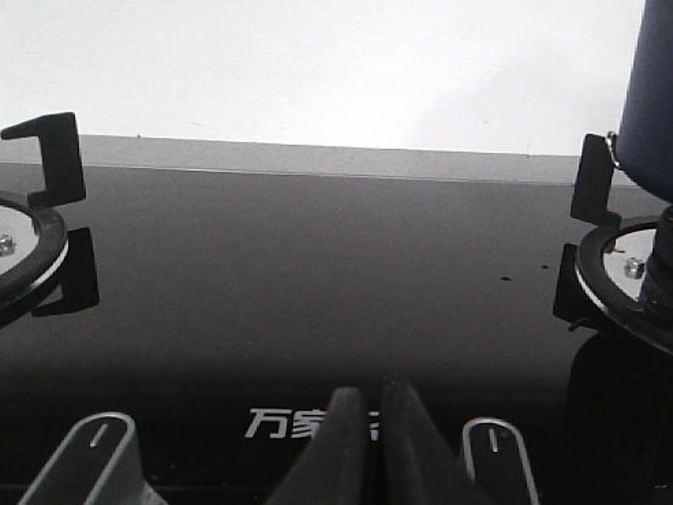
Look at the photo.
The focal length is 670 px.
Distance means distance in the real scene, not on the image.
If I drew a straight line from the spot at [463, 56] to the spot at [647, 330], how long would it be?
around 12.2 in
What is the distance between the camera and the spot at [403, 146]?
around 22.2 in
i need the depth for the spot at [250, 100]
around 21.8 in
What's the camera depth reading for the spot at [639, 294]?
around 12.3 in
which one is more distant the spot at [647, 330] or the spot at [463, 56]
the spot at [463, 56]
